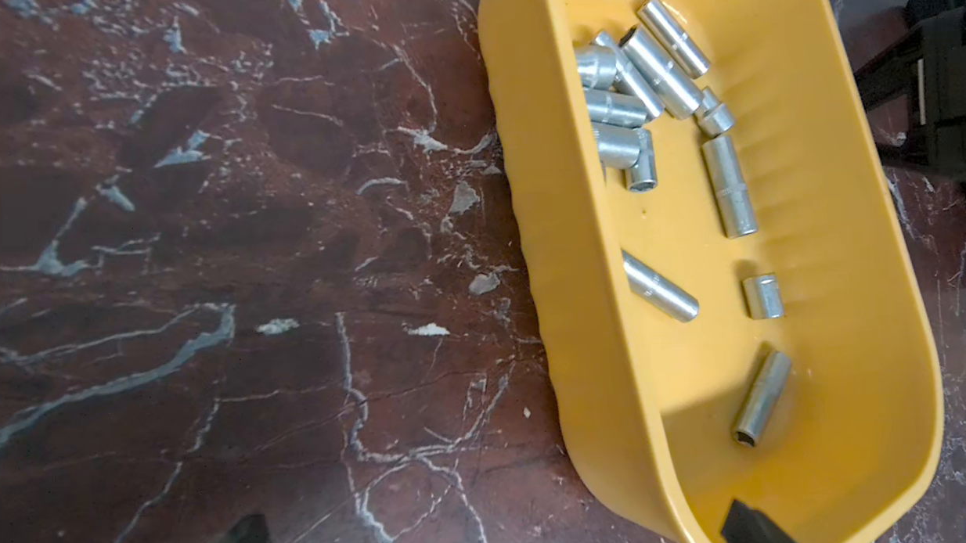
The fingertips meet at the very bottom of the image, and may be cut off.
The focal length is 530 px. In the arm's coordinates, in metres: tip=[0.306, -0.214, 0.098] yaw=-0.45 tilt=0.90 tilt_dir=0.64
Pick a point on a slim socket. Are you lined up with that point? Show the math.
Slim socket: at (734, 203)
Where the gripper would land, going straight down: (366, 481)
Gap right in the picture ≈ 0.171 m
Gap up in the picture ≈ 0.110 m
Picture right, in the arm's axes = (cos(yaw), sin(yaw)) = (cos(-0.45), sin(-0.45)) = (0.900, -0.435)
Picture up, in the arm's axes = (-sin(yaw), cos(yaw)) = (0.435, 0.900)
Move = gap right · picture right + gap up · picture up = 0.171 · (0.900, -0.435) + 0.110 · (0.435, 0.900) = (0.202, 0.025) m
Goal = tip + move = (0.306, -0.214) + (0.202, 0.025) = (0.508, -0.189) m
Length of the move = √(0.202² + 0.025²) = 0.204 m
Lined up (within 0.02 m)? 0.204 ≥ 0.02, so no
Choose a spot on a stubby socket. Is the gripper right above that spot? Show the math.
Stubby socket: at (646, 53)
Where the gripper would land, going straight down: (366, 481)
Gap right in the picture ≈ 0.114 m
Gap up in the picture ≈ 0.169 m
Picture right, in the arm's axes = (cos(yaw), sin(yaw)) = (cos(-0.45), sin(-0.45)) = (0.900, -0.435)
Picture up, in the arm's axes = (-sin(yaw), cos(yaw)) = (0.435, 0.900)
Move = gap right · picture right + gap up · picture up = 0.114 · (0.900, -0.435) + 0.169 · (0.435, 0.900) = (0.176, 0.103) m
Goal = tip + move = (0.306, -0.214) + (0.176, 0.103) = (0.482, -0.111) m
Length of the move = √(0.176² + 0.103²) = 0.204 m
Lined up (within 0.02 m)? 0.204 ≥ 0.02, so no
